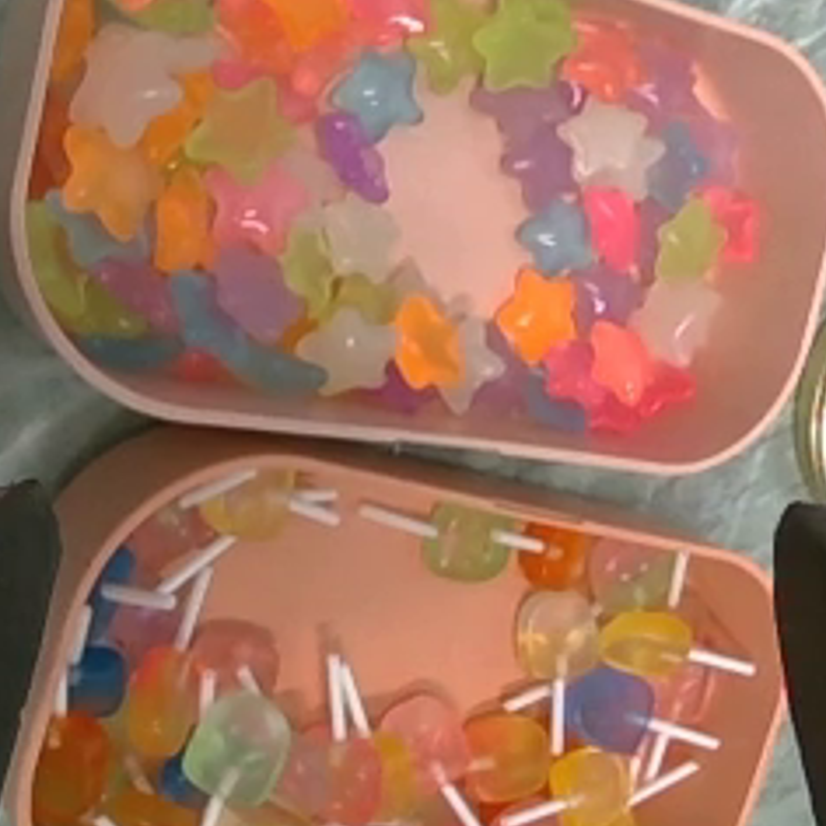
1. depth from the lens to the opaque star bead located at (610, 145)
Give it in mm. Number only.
317
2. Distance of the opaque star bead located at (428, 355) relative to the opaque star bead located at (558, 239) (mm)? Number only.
46
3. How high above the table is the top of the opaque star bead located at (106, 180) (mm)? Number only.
30
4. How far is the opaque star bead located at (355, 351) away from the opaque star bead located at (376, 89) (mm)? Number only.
56
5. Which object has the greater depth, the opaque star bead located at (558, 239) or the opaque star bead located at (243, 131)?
opaque star bead located at (558, 239)
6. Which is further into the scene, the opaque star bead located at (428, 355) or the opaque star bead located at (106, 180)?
opaque star bead located at (428, 355)
